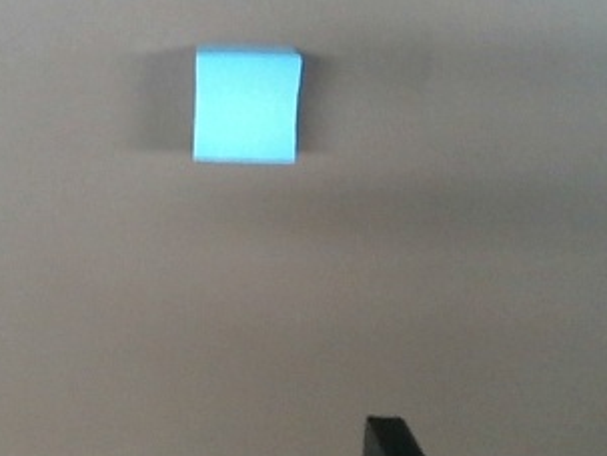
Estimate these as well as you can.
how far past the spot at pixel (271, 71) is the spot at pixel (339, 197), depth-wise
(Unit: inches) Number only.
3.9
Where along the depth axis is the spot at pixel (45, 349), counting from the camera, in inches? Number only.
21.2
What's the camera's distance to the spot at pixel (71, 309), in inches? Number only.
21.0
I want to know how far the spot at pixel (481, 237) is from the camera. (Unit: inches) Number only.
21.8
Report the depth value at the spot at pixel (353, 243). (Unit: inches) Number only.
21.4
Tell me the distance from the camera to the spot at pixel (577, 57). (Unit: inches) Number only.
20.6
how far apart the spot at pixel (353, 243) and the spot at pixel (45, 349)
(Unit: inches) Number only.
9.0
